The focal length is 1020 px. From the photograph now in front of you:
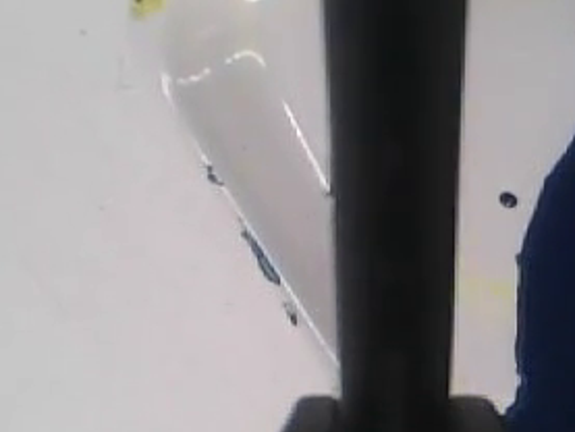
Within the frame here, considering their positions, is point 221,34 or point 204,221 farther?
point 204,221

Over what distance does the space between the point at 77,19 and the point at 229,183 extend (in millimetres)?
42

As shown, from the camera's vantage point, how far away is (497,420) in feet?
0.348

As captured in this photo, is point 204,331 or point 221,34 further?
point 204,331

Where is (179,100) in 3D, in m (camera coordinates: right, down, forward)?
(-0.019, -0.020, 0.181)

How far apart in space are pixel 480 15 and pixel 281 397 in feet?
0.398

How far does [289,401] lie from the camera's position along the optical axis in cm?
24.3

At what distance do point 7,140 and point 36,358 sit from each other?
79mm

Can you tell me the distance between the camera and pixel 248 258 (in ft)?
0.709

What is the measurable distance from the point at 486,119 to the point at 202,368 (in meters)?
0.116

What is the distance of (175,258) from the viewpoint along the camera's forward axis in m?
0.228

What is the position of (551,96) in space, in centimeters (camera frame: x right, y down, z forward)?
(4.1, -1.8, 15.4)

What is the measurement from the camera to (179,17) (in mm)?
167

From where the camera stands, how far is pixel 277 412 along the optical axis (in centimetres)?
24.8

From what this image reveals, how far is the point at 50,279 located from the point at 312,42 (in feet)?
0.381

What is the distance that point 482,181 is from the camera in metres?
0.171

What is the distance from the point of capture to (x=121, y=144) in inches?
8.33

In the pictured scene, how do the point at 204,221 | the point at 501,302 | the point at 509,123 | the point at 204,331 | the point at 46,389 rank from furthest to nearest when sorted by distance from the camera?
the point at 46,389 > the point at 204,331 > the point at 204,221 > the point at 501,302 > the point at 509,123

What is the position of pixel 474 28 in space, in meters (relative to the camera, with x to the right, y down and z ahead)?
(0.028, -0.029, 0.153)

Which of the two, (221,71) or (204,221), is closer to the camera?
(221,71)

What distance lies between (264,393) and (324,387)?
0.065 feet

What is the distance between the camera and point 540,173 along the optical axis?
164mm

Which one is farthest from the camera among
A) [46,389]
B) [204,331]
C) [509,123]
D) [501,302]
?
[46,389]
